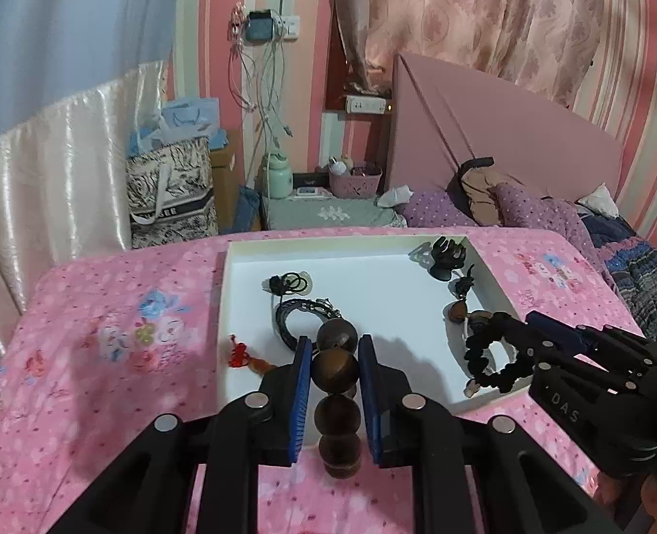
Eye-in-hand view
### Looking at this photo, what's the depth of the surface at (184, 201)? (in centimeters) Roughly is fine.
65 centimeters.

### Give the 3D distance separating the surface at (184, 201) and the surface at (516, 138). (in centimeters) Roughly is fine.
Straight line: 133 centimeters.

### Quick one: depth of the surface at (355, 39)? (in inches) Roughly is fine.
About 30 inches from the camera.

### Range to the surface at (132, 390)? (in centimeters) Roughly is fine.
I'd say 22 centimeters.

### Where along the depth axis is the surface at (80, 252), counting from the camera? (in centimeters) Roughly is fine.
It's roughly 43 centimeters from the lens.

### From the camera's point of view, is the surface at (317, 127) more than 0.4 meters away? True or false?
True.

